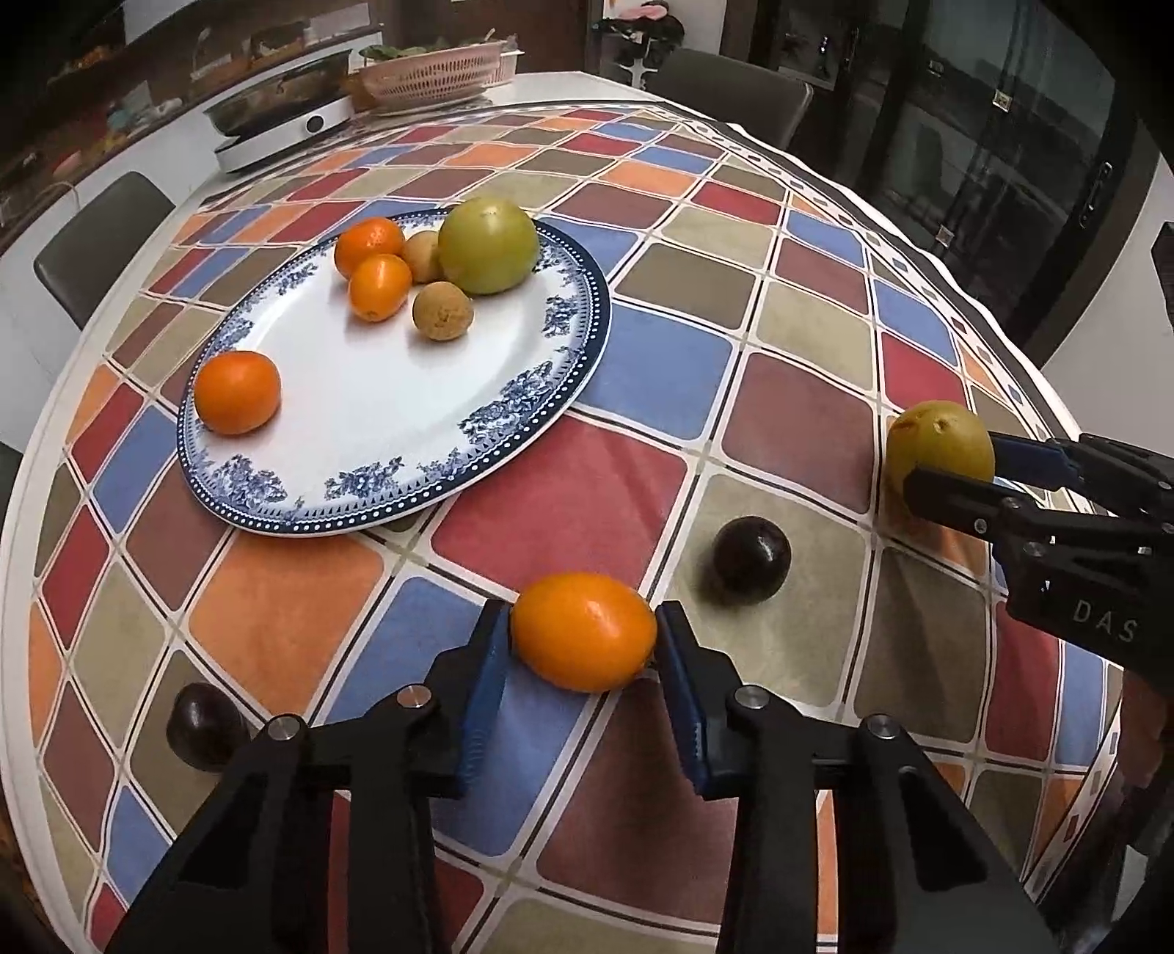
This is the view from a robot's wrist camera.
width of the orange located at (x=585, y=630)?
A. 0.4 inches
B. 1.4 inches
C. 0.7 inches
D. 2.7 inches
B
Please estimate how far the blue-and-white plate located at (x=389, y=419) lies from the orange located at (x=585, y=630).
A. 18.3 inches
B. 4.5 inches
C. 9.0 inches
D. 37.0 inches
B
Looking at this photo, what's the depth of the blue-and-white plate located at (x=389, y=419)?
A. 6.3 inches
B. 9.9 inches
A
